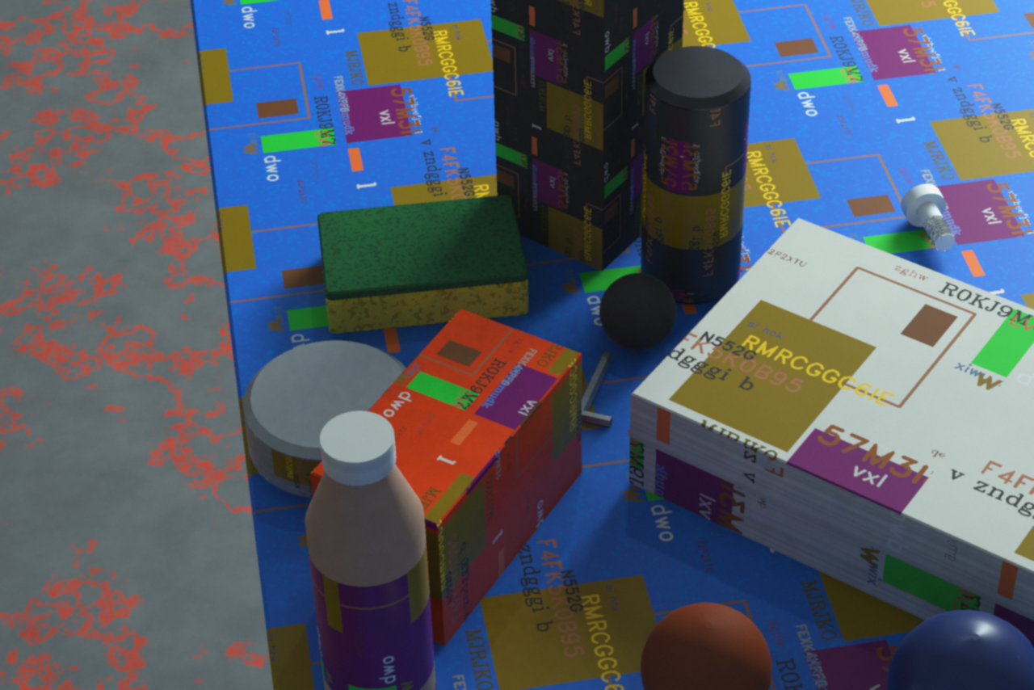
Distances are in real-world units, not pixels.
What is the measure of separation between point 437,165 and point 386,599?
41.4 cm

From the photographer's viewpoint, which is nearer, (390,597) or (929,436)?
(390,597)

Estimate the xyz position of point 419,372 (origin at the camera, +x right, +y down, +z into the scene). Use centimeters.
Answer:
(-4.5, 1.3, 105.4)

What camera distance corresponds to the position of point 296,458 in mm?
1084

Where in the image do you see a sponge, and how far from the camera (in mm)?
(422, 263), 1191 mm

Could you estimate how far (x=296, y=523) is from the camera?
3.590 feet

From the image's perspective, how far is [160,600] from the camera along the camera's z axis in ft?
6.506

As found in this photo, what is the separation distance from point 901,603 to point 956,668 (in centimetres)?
10.5

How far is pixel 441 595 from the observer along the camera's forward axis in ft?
3.316

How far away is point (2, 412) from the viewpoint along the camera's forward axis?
2166 millimetres

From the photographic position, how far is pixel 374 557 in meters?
0.929

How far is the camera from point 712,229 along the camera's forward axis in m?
1.171

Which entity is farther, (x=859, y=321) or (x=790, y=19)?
(x=790, y=19)

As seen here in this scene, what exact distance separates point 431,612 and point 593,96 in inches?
11.45

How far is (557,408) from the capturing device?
1059mm

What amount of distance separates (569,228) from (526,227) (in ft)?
0.105

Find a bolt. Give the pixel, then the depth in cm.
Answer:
(928, 214), 123.5 cm

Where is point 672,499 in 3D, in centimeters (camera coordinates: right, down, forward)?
(7.5, 7.4, 109.7)

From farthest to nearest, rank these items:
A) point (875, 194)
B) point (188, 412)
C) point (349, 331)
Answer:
point (188, 412) → point (875, 194) → point (349, 331)
